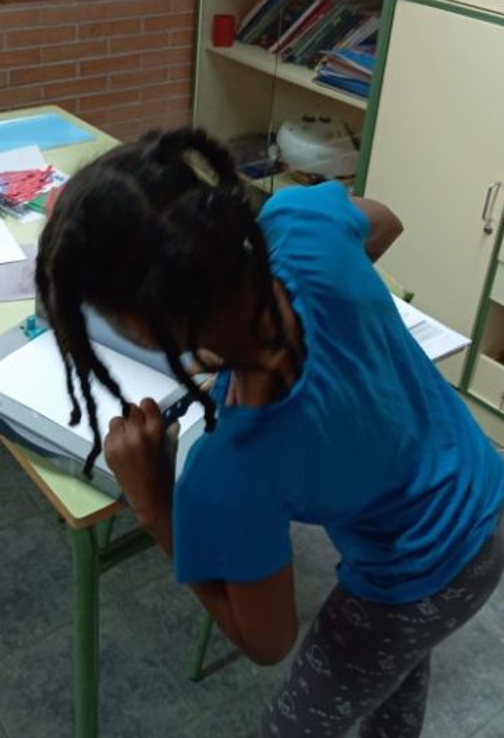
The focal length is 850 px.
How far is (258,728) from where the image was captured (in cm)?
167

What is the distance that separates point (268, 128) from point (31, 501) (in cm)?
189

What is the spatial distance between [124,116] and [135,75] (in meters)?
0.15

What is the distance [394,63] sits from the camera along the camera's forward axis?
7.98 ft

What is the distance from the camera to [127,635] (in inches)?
72.0

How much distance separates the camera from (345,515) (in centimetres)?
92

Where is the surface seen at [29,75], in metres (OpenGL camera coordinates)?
(-0.74, 0.97, -2.82)

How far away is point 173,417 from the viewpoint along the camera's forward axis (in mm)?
1131

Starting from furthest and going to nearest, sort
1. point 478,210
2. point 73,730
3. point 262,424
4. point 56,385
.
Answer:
point 478,210
point 73,730
point 56,385
point 262,424

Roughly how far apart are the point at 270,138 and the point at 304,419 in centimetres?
257

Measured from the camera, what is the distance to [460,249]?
7.99 feet

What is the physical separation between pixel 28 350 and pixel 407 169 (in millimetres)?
1554

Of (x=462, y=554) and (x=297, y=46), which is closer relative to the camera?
(x=462, y=554)

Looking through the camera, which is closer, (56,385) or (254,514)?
(254,514)

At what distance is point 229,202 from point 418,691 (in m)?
0.84

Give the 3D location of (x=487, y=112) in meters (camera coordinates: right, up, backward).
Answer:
(0.61, 0.67, -2.23)

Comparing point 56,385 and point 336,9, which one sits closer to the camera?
point 56,385

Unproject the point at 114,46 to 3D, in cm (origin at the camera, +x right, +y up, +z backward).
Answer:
(-48, 112, -296)

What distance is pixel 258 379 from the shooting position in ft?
2.63

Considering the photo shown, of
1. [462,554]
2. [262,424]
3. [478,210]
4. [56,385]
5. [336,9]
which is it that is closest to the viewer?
[262,424]

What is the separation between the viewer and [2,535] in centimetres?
204

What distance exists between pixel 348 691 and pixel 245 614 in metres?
0.27

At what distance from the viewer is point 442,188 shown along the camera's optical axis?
95.6 inches
